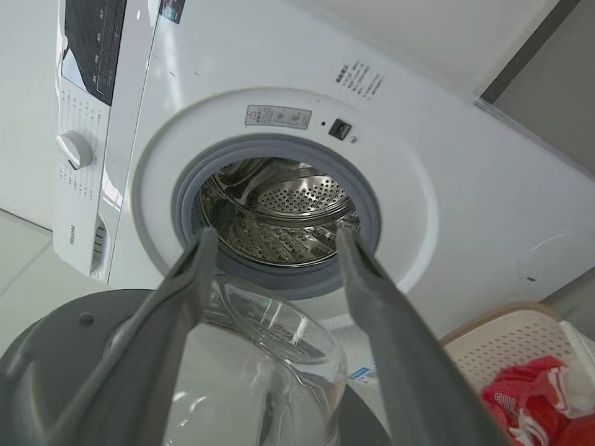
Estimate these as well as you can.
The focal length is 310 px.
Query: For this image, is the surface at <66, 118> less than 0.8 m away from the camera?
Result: Yes.
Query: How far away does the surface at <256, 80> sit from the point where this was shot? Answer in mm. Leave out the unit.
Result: 353
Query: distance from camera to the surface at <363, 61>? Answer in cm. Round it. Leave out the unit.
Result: 34
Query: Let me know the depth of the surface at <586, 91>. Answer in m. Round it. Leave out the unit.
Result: 0.66
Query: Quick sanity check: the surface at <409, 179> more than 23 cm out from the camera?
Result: Yes.
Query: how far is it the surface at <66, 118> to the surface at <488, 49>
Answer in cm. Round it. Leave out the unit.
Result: 99
